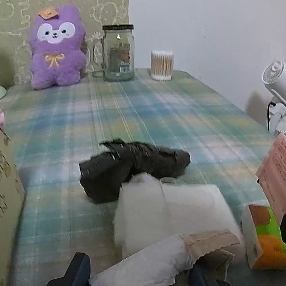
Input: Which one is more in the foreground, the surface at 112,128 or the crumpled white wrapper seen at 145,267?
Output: The crumpled white wrapper seen at 145,267
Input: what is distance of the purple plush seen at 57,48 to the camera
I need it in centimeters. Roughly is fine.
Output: 50 cm
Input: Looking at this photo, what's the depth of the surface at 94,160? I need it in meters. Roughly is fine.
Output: 0.18 m
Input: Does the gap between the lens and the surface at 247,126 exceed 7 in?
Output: Yes
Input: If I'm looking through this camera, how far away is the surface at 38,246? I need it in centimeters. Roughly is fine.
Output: 16 cm
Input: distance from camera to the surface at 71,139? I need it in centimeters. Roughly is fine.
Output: 30 cm
